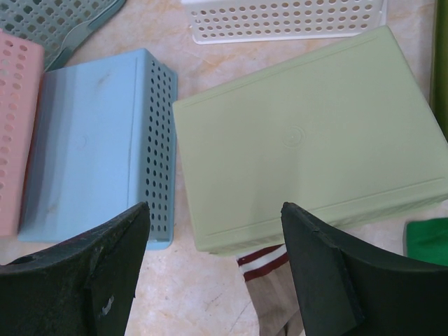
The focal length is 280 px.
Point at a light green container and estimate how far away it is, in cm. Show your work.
Position in the image: (330, 131)
Endpoints: (184, 174), (430, 110)
Size in pixels = sqrt((430 - 184)^2 + (174 - 110)^2) = 254 px
Actual size ≈ 26.2 cm
Depth = focal length * actual size / size in pixels = 280 * 26.2 / 254 = 28.9 cm
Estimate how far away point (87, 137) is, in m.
0.377
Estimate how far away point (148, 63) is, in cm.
38.8
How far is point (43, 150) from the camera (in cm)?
39.6
